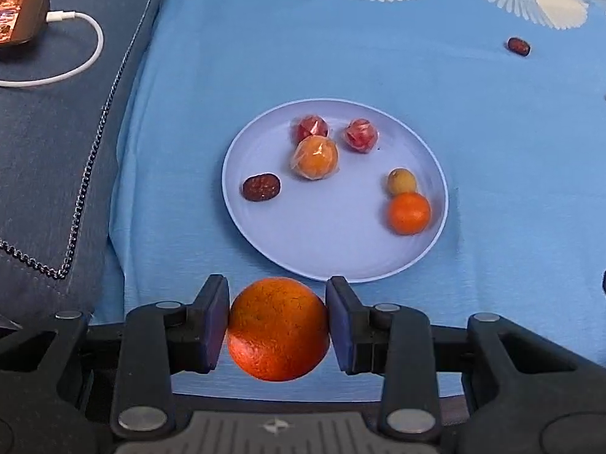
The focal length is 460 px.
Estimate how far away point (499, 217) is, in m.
0.405
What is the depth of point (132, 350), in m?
0.080
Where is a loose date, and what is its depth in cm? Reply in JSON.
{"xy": [517, 46], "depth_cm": 55.8}
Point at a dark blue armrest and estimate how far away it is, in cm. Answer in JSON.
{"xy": [5, 146], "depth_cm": 26.5}
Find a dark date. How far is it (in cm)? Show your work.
Location: (261, 188)
Edge pixels: (240, 192), (280, 184)
Apparent span = √((280 - 240)² + (192 - 184)²) = 41 px
Physical span ≈ 3.6 cm
Depth = focal length · physical span / apparent span = 460 · 3.6 / 41 = 40.4 cm
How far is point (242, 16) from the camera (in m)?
0.580
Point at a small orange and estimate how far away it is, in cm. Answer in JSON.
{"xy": [410, 212], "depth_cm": 37.6}
